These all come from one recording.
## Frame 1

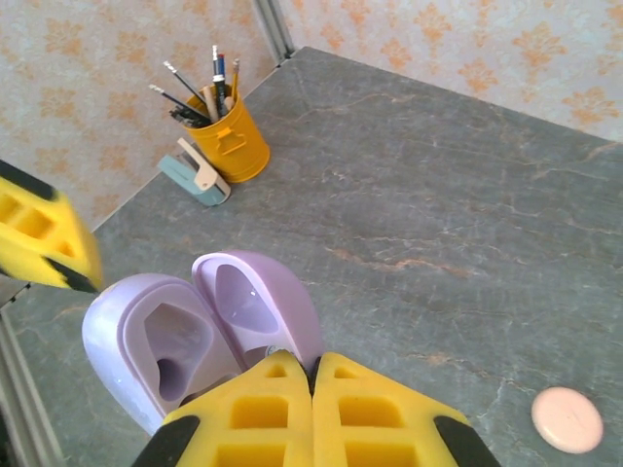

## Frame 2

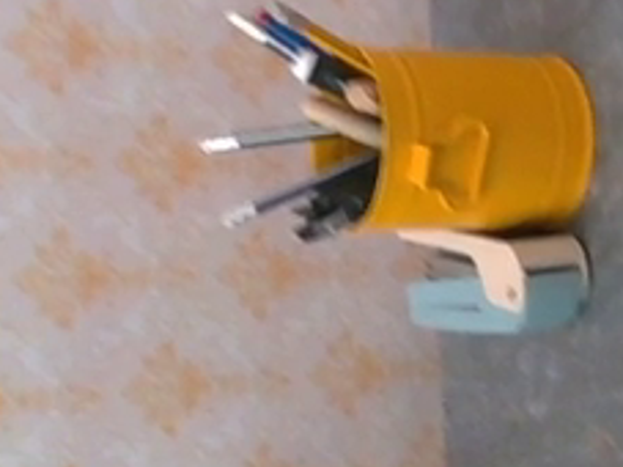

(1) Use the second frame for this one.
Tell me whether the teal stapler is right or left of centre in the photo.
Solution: right
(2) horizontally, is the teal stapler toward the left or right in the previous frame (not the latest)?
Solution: left
